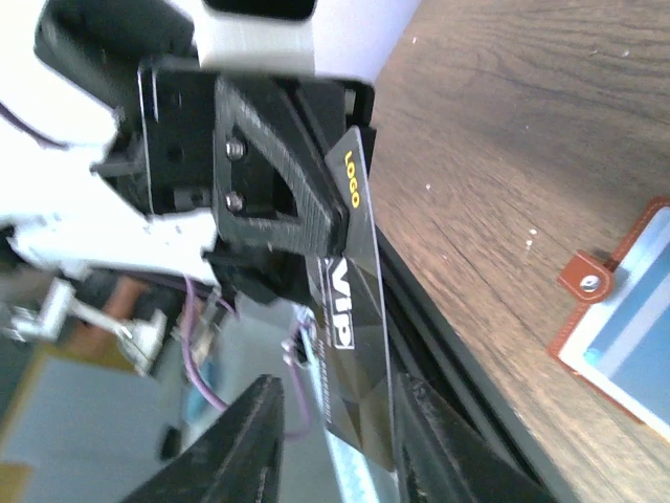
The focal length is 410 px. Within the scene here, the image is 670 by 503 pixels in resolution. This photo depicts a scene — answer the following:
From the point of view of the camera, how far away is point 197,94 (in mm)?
152

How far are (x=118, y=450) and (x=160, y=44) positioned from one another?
2536mm

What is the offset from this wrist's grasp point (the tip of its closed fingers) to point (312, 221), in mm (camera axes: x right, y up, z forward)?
(-8, 43, 24)

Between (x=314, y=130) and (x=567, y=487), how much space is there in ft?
0.71

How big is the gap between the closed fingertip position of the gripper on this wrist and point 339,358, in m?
0.03

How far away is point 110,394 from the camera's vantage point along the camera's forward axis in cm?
227.4

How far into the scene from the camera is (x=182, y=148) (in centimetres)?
16.5

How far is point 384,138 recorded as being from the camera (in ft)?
1.70

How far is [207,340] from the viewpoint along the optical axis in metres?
0.89

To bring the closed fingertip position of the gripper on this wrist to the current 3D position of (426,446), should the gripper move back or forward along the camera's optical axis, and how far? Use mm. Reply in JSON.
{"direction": "back", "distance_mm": 23}

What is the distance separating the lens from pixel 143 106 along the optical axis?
0.15m

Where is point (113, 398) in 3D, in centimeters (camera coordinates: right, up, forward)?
(-123.1, -82.6, 227.1)

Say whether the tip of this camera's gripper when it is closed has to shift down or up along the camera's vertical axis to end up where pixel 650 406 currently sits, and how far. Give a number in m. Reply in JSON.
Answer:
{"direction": "down", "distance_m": 0.034}

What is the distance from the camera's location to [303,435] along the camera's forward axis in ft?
1.41

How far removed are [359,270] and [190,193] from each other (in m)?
0.10

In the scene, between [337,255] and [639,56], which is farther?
[639,56]

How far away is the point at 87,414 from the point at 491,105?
257.3 cm

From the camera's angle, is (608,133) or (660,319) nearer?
(660,319)

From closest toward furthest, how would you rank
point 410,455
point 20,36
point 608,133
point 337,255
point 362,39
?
1. point 410,455
2. point 337,255
3. point 608,133
4. point 20,36
5. point 362,39

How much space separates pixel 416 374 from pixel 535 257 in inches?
5.05

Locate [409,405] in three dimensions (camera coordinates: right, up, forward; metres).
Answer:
(0.015, -0.031, 0.081)

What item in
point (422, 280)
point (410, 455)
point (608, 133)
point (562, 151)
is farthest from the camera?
point (422, 280)

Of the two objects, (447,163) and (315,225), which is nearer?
(315,225)

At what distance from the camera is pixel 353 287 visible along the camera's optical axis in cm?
11.5

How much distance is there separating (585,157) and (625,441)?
0.17m

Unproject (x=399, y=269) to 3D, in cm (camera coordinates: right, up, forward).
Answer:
(6.4, -1.8, 39.5)

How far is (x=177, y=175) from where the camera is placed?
0.565 ft
